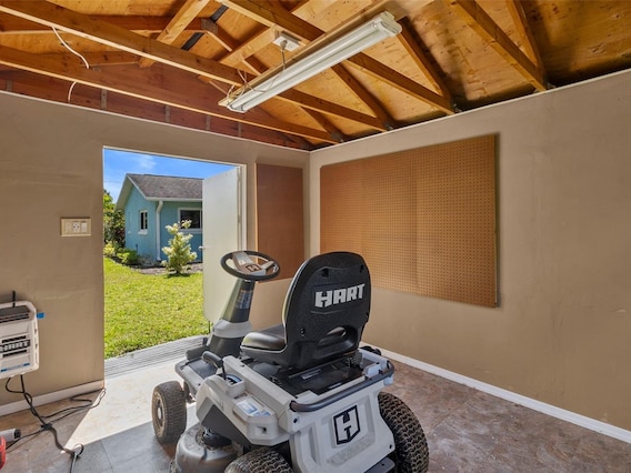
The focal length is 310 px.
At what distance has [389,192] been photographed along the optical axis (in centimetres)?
325

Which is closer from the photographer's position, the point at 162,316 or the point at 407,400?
the point at 407,400

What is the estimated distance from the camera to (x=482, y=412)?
7.56 ft

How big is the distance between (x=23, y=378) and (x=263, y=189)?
104 inches

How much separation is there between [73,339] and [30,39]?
2.20 m

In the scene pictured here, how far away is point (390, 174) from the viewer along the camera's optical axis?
127 inches

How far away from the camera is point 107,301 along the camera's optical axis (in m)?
5.60

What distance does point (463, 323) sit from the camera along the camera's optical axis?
8.99 feet

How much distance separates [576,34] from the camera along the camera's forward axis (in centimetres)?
192

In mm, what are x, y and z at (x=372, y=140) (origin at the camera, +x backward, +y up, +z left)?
(-3441, 1056, -632)

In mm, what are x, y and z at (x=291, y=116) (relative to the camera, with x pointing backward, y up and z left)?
(-3574, 1367, 266)

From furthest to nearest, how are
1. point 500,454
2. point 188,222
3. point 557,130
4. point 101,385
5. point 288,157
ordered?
point 188,222, point 288,157, point 101,385, point 557,130, point 500,454

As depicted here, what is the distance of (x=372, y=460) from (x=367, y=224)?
2.46 metres

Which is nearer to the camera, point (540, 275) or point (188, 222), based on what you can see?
point (540, 275)

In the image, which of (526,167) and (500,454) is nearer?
(500,454)

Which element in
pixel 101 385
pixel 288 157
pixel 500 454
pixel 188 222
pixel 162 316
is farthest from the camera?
pixel 188 222

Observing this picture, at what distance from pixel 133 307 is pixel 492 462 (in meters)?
5.29

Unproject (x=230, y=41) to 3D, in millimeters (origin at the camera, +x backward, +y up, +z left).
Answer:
(-2299, 1415, 613)

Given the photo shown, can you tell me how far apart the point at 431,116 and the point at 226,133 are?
6.97 ft

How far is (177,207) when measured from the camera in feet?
30.7

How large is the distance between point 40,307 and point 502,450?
341 centimetres

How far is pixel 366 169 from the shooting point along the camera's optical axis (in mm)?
3482

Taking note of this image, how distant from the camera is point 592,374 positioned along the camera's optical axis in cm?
211
